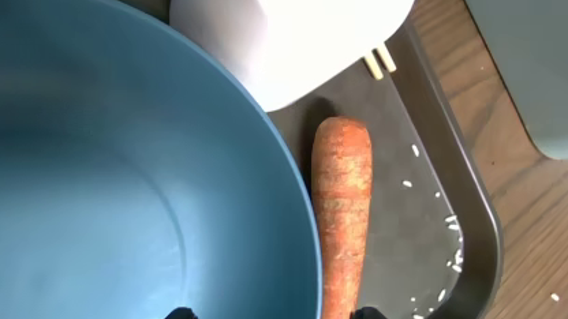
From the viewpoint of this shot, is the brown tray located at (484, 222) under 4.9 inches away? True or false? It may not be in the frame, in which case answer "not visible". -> False
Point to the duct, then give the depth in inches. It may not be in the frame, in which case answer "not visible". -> not visible
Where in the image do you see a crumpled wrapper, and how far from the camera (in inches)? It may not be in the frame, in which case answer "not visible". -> not visible
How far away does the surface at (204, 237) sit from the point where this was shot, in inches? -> 7.5 inches
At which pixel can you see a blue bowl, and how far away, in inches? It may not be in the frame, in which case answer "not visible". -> (36, 201), 6.6 inches
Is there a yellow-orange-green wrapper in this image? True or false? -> False
